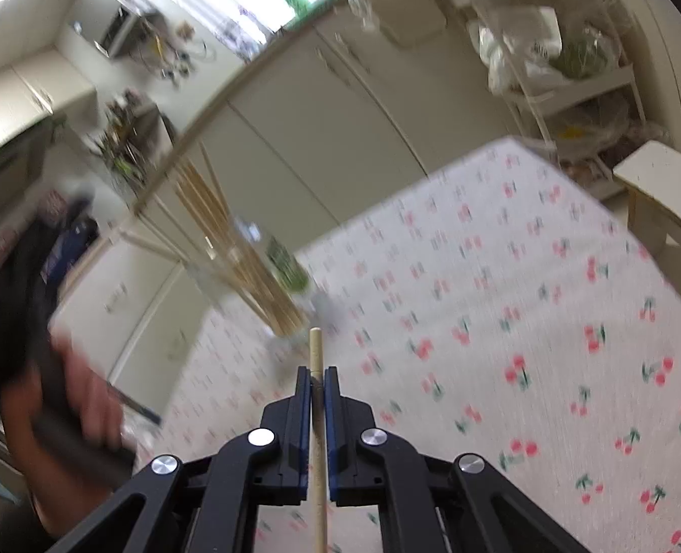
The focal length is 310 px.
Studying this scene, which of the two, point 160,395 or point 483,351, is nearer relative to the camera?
point 483,351

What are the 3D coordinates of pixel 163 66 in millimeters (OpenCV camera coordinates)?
(-904, -1157, 1168)

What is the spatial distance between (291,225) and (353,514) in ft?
3.666

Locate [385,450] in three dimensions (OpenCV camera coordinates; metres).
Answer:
(0.012, 0.043, 0.068)

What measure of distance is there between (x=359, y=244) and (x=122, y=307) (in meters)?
1.167

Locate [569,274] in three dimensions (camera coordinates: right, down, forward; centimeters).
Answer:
(13.5, -0.4, 14.6)

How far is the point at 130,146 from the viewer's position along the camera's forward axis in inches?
54.11

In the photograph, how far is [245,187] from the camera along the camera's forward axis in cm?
108.1

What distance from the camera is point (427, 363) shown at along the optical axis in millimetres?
177

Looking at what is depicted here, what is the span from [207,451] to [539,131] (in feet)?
3.151

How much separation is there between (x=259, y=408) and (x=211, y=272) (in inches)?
4.88

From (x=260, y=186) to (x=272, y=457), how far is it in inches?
43.55

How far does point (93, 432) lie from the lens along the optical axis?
123mm

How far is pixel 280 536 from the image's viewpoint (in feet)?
0.455

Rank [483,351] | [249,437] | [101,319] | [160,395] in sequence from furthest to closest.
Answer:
[160,395]
[101,319]
[483,351]
[249,437]

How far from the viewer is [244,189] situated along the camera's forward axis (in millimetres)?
1089

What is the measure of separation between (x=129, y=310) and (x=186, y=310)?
0.290 m

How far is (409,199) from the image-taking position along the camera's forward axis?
32.3 cm

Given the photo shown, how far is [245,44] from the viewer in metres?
1.147

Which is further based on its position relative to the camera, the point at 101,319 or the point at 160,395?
the point at 160,395

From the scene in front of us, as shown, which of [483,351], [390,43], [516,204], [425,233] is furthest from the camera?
[390,43]

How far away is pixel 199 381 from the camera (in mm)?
349

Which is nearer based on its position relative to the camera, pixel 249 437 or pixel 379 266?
pixel 249 437
